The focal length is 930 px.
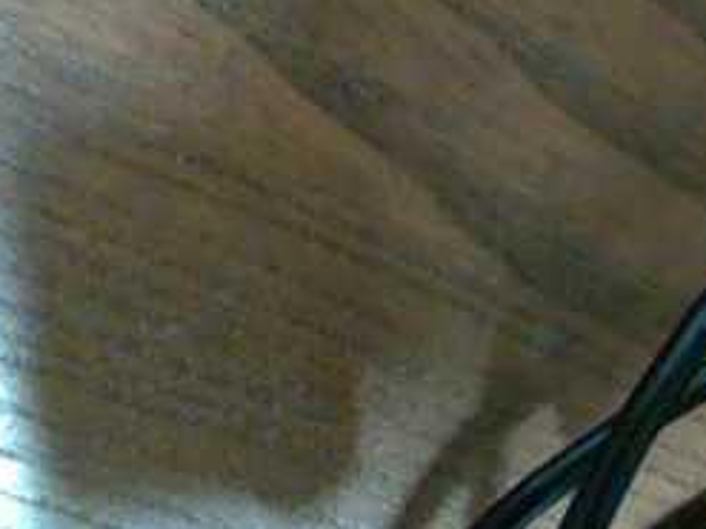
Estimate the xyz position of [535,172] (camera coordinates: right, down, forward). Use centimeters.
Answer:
(2.2, -1.1, 11.0)

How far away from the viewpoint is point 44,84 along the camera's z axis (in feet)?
0.33

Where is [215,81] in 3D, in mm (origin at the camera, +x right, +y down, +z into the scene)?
(-14, -19, 103)

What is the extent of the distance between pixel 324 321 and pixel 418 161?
0.02 meters

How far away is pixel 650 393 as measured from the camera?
0.11 metres

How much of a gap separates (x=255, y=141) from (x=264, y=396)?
0.094ft

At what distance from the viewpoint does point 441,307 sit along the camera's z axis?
110 mm

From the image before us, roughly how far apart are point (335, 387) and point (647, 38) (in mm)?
56

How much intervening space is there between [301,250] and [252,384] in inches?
0.65

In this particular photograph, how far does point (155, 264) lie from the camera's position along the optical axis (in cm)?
10.5

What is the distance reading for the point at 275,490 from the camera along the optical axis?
0.363 feet

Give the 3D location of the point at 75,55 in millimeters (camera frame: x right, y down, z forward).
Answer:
(-28, -21, 101)

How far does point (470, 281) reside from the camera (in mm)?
111

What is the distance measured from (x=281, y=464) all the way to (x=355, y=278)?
0.078 feet

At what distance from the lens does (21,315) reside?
0.340ft

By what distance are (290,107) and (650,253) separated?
47mm

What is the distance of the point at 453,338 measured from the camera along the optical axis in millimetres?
111

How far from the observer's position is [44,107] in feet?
0.33
